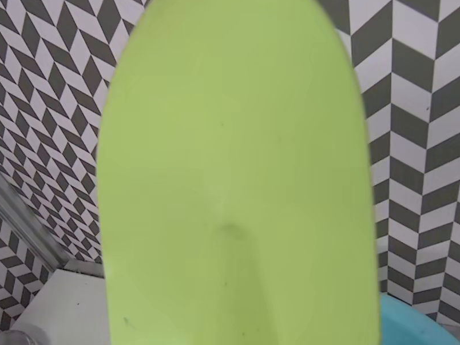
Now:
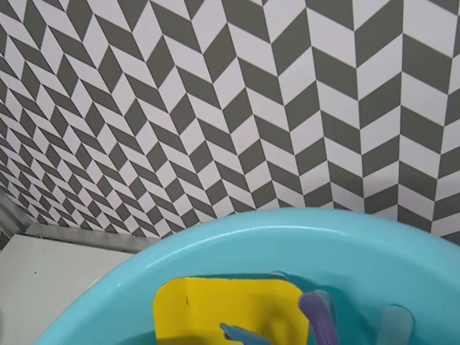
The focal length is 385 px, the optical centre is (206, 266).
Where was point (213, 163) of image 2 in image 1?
hidden
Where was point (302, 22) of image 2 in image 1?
hidden
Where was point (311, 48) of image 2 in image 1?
hidden
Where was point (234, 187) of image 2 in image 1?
hidden
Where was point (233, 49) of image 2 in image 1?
hidden
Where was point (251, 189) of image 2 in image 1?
hidden
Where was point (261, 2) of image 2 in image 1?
hidden
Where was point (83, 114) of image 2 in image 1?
hidden
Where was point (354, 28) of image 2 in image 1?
hidden
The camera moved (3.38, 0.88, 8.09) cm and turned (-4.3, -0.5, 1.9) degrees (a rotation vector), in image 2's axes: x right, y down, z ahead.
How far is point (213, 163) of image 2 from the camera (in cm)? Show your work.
In image 1: hidden, so can't triangulate
Estimated depth ~ 32.8 cm
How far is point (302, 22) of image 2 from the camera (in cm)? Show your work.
In image 1: hidden, so can't triangulate
Estimated depth ~ 21.2 cm
